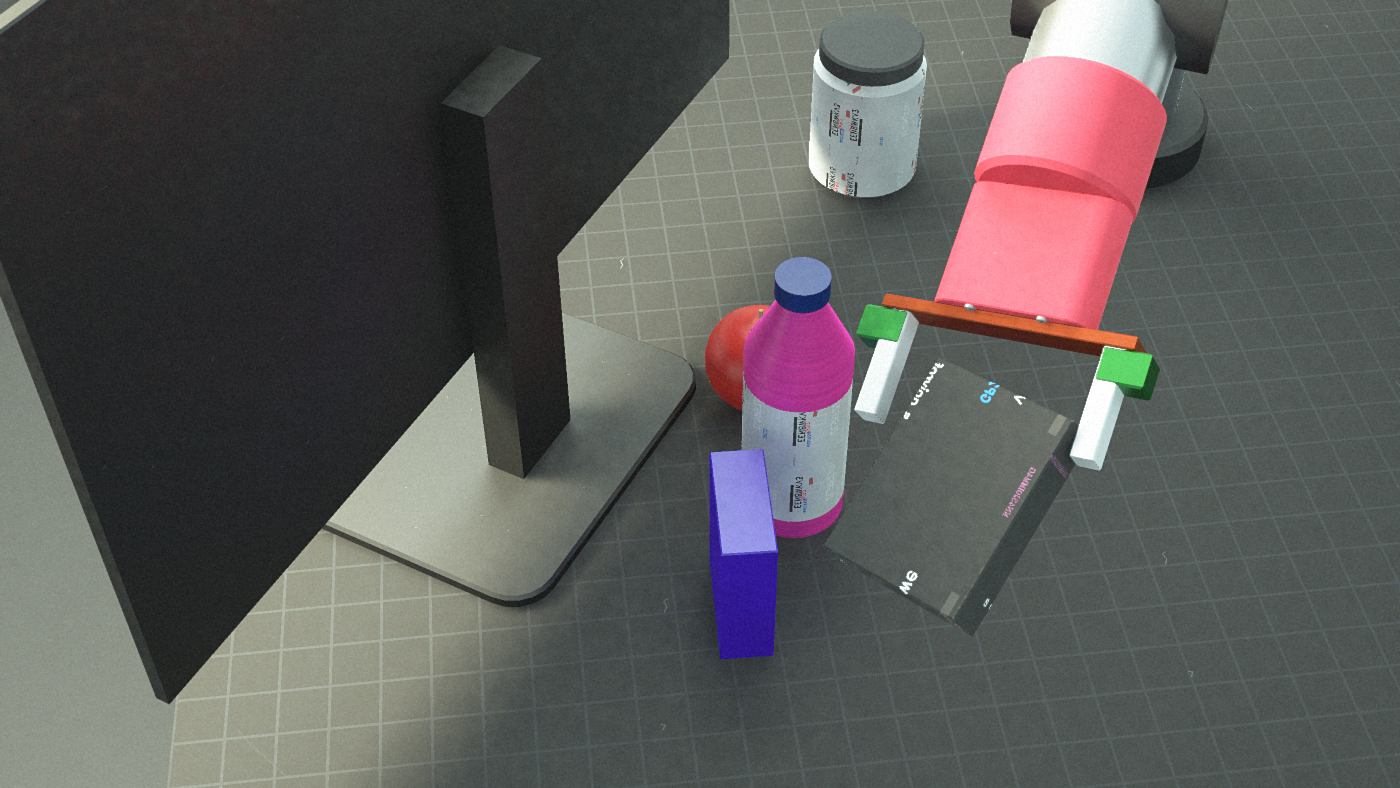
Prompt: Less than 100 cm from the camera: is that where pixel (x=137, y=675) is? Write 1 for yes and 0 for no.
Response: 0

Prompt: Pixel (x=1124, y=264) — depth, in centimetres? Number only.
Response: 122.3

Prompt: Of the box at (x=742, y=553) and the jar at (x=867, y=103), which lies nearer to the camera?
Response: box

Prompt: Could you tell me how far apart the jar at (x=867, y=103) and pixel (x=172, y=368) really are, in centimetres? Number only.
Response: 58.3

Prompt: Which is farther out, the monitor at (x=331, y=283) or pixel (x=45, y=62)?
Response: monitor at (x=331, y=283)

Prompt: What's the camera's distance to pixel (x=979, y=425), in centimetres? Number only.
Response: 76.8

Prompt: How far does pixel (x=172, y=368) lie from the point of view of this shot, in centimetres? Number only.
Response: 76.8

